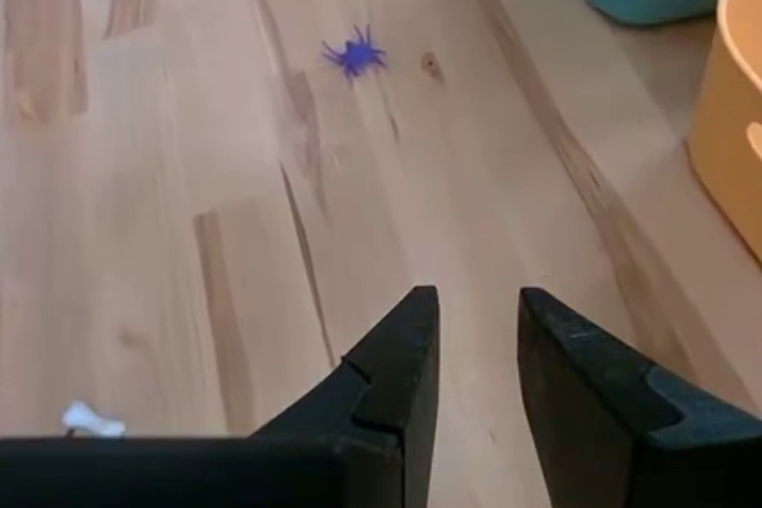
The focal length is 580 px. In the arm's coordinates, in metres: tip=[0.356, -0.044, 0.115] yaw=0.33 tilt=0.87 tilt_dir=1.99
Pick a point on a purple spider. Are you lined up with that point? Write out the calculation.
Purple spider: pixel (352, 52)
Spot straight below the gripper: (497, 427)
Offset right in the image: about -0.065 m
Offset up in the image: about 0.182 m
Image right, in the arm's axes = (cos(yaw), sin(yaw)) = (cos(0.33), sin(0.33)) = (0.946, 0.324)
Image up, in the arm's axes = (-sin(yaw), cos(yaw)) = (-0.324, 0.946)
Move = offset right * image right + offset up * image up = -0.065 * (0.946, 0.324) + 0.182 * (-0.324, 0.946) = (-0.120, 0.151) m
Target = tip + move = (0.356, -0.044) + (-0.120, 0.151) = (0.236, 0.107) m
Length of the move = sqrt((-0.120)^2 + 0.151^2) = 0.193 m
Lined up (within 0.02 m)? 0.193 >= 0.02, so no
